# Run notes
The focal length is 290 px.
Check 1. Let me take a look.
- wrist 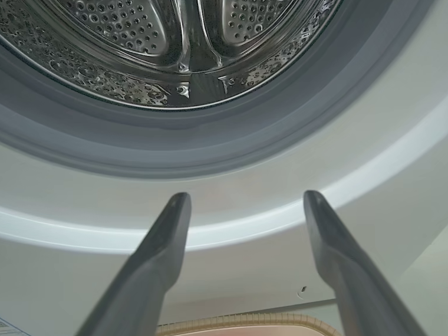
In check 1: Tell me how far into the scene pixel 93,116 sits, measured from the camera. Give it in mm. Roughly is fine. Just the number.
216
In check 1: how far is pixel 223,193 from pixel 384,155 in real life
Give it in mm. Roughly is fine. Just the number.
134
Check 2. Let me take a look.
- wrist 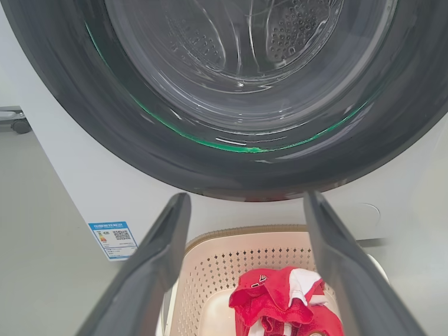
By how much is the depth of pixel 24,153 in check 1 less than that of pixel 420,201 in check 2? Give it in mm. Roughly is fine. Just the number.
441
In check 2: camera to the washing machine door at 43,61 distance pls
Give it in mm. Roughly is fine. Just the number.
307
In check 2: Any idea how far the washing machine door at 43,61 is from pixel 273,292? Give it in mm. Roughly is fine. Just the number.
362
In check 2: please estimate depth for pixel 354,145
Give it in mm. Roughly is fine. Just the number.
348
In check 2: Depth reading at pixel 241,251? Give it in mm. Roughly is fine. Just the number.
466
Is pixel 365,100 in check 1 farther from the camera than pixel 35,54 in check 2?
no
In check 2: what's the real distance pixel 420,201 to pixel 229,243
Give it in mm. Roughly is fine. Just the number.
481
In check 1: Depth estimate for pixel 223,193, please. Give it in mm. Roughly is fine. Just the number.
246
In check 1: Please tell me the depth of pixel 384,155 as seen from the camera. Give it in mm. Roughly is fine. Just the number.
226
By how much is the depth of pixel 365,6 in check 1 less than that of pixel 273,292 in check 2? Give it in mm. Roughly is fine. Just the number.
189
